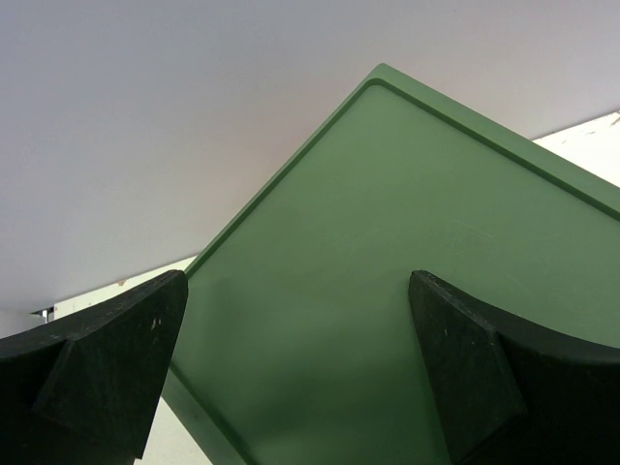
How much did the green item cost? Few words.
Can't tell from the photo.
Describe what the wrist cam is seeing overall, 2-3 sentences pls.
A flat green panel or tray with a raised rim fills most of the view, set at an angle on a white surface. Behind it is a plain greyish wall or panel. Two dark gripper fingers come in from the lower left and lower right.
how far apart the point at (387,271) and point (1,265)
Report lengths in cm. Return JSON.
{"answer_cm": 37.8}
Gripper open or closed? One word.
Open
